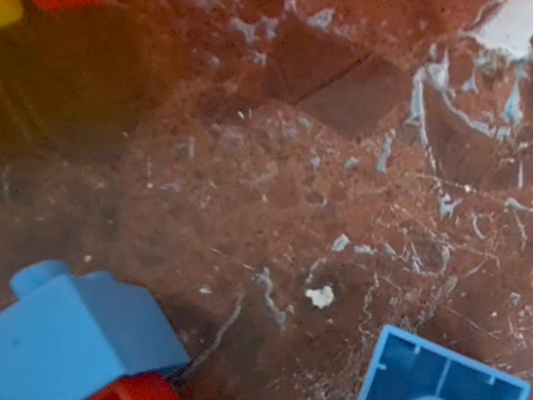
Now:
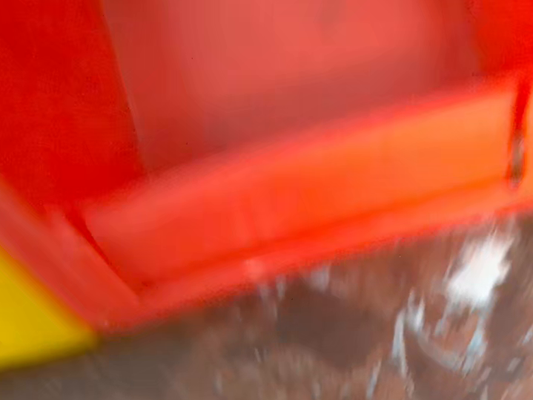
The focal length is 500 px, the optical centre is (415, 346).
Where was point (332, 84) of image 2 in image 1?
out of view
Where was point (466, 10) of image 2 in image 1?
out of view
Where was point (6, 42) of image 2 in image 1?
out of view
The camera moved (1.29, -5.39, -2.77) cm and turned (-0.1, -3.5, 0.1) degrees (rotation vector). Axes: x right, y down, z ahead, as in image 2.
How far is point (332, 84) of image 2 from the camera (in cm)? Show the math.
Same point in image 1: out of view, so can't triangulate
Depth by eye ~ 14.2 cm
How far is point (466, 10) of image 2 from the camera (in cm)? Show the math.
Same point in image 1: out of view, so can't triangulate
Depth by eye ~ 14.0 cm
